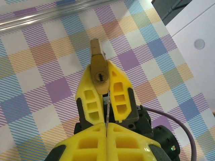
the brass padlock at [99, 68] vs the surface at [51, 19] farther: surface at [51, 19]
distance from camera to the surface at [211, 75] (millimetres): 1554
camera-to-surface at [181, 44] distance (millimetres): 1718
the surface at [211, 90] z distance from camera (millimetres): 1647
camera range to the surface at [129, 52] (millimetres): 652
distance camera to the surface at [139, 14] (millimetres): 705
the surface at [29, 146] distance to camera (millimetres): 496
